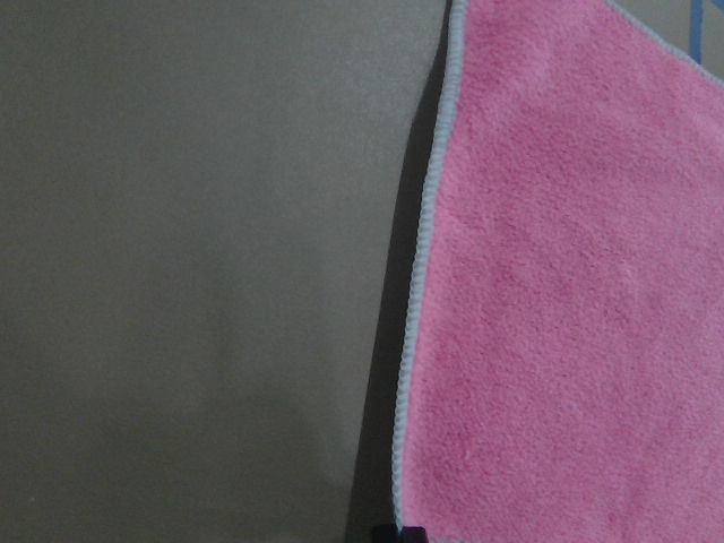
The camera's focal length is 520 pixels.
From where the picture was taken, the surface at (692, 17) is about 28 cm away.
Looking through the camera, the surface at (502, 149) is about 21 cm away.
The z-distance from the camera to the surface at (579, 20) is 23 cm.
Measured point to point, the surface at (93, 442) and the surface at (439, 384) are 11 cm apart.
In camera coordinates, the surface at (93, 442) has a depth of 14 cm.
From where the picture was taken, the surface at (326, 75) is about 18 cm away.
